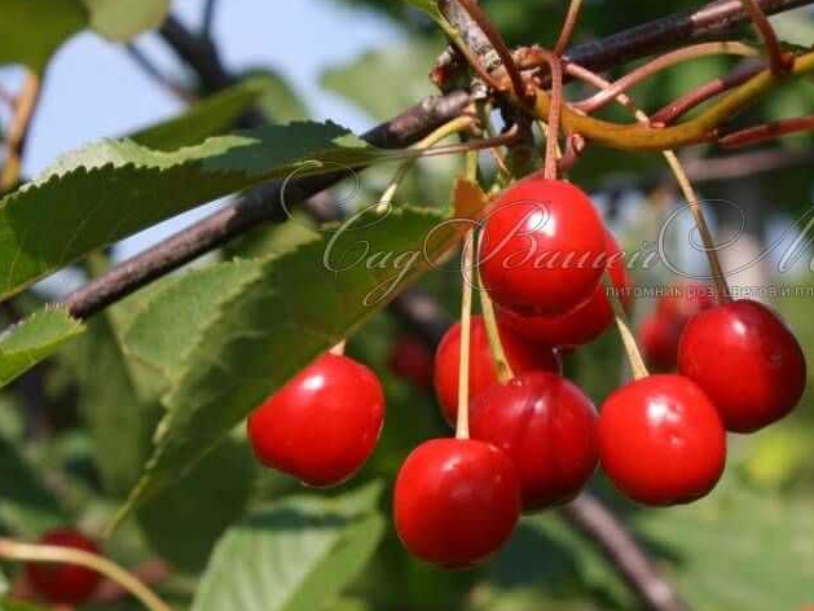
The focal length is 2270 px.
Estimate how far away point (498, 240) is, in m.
0.298
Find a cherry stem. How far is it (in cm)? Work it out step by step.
Position in the image: (465, 338)
Endpoints: (462, 438), (471, 228)
Size in the image = √((471 − 462)² + (438 − 228)²) = 210 px
Physical size ≈ 3.0 cm
Distance from the camera = focal length × physical size ÷ size in the image = 2270 × 3.0 ÷ 210 = 32.4 cm
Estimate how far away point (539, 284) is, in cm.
29.9
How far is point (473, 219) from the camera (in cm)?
30.9
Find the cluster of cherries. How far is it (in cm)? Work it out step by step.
Position in the image: (539, 401)
Endpoints: (260, 456), (791, 335)
Size in the image = √((791 − 260)² + (456 − 335)²) = 545 px
Physical size ≈ 7.6 cm
Distance from the camera = focal length × physical size ÷ size in the image = 2270 × 7.6 ÷ 545 = 31.7 cm
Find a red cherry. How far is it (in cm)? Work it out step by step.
Position in the image: (320, 421)
Endpoints: (265, 464), (377, 377)
Size in the image = √((377 − 265)² + (464 − 377)²) = 142 px
Physical size ≈ 2.0 cm
Distance from the camera = focal length × physical size ÷ size in the image = 2270 × 2.0 ÷ 142 = 32.0 cm
